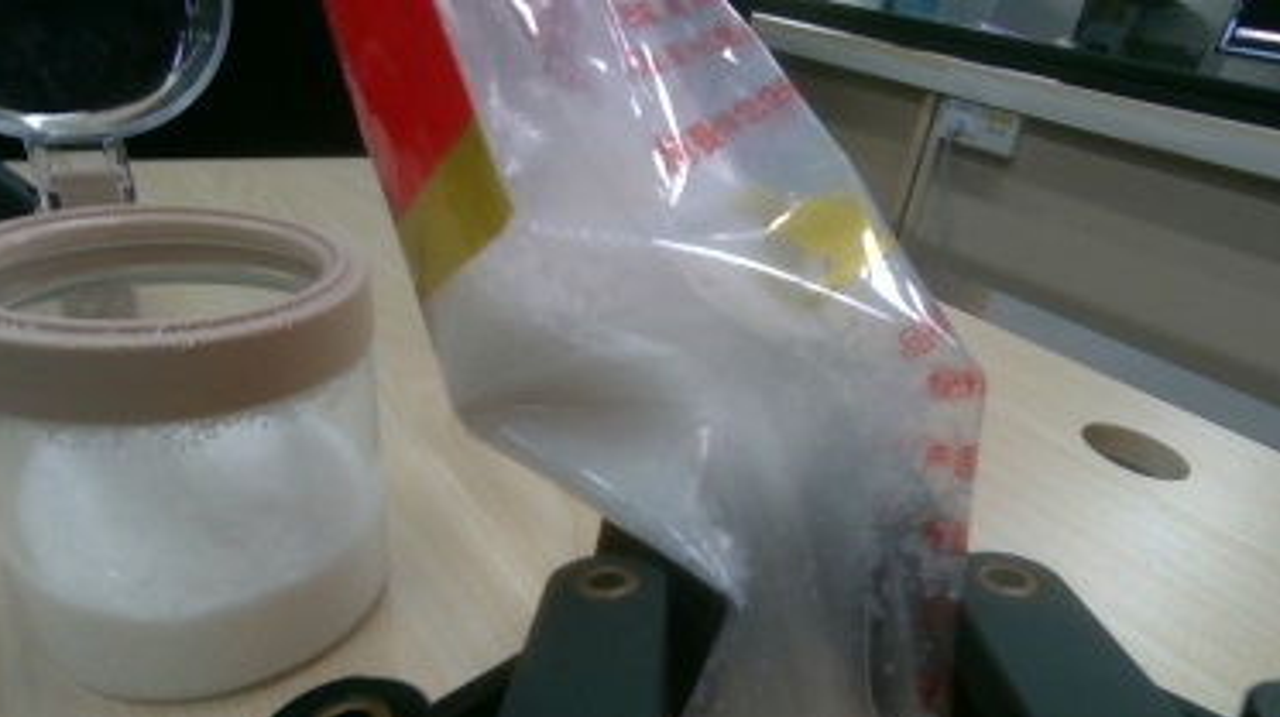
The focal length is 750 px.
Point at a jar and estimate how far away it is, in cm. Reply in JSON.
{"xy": [187, 447], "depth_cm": 14.3}
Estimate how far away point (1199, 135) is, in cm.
121.4
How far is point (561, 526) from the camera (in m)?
0.25
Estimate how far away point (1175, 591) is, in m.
0.27
